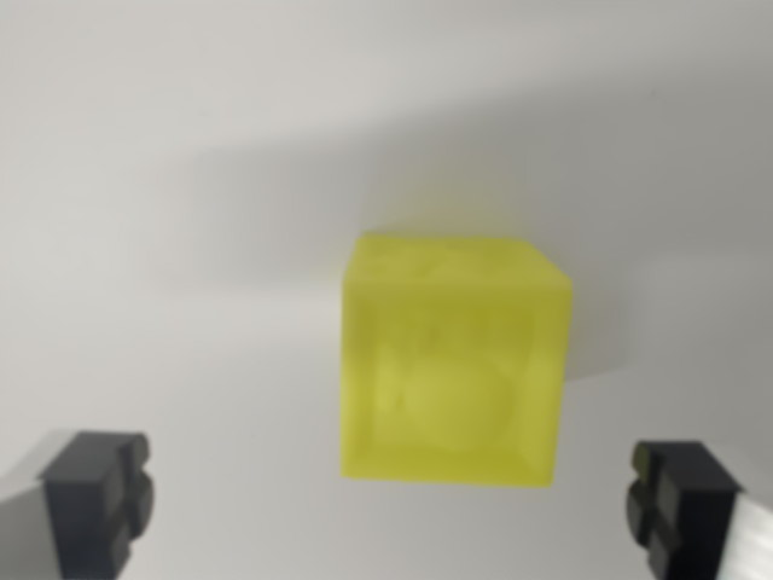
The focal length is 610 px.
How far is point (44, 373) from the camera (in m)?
0.207
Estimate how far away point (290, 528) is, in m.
0.224
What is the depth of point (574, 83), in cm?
17.9
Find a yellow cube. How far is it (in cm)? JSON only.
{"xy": [457, 320], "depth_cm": 14.6}
